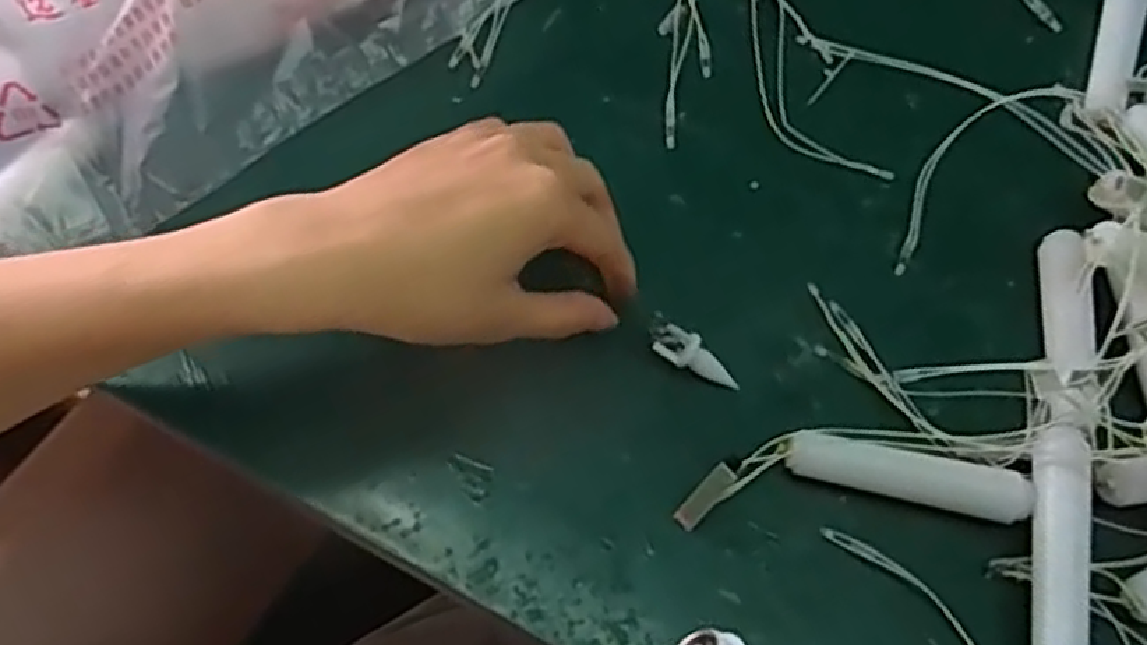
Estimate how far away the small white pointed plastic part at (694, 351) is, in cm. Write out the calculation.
Edges: (650, 343), (737, 383)
Actual span ≈ 3.8 cm
Span in pixels = √((737 - 650)² + (383 - 343)²) = 96 px
Focal length ≈ 950 px
Distance from the camera = focal length × actual span / span in pixels = 950 × 3.8 / 96 = 37.6 cm
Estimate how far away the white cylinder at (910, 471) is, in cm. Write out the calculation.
Edges: (786, 447), (1033, 503)
Actual span ≈ 9.5 cm
Span in pixels = √((1033 - 786)² + (503 - 447)²) = 253 px
Distance from the camera = focal length × actual span / span in pixels = 950 × 9.5 / 253 = 35.7 cm
